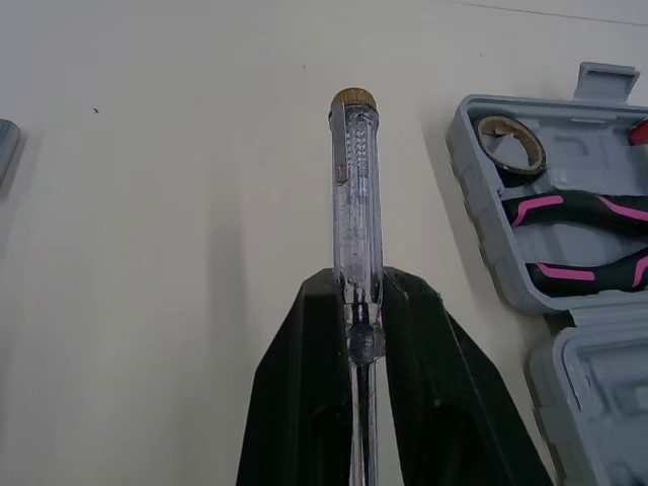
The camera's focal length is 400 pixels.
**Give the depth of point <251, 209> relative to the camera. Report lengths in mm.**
181

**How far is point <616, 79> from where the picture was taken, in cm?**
22.9

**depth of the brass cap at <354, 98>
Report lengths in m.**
0.103

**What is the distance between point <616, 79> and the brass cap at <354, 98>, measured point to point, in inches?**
8.3

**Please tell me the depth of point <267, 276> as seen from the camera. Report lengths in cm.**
16.8

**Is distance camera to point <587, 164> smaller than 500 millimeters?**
yes

